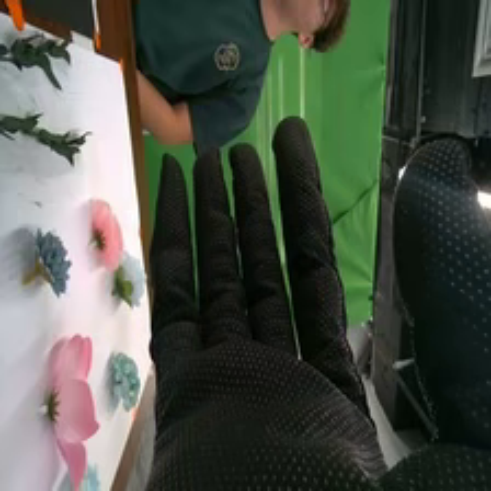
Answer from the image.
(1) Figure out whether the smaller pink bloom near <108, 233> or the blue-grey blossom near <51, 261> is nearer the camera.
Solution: the blue-grey blossom
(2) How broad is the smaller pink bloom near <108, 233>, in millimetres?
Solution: 32 millimetres
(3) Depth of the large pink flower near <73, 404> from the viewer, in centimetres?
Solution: 20.4 centimetres
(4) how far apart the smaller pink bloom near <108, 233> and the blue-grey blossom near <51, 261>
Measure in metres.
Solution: 0.089 metres
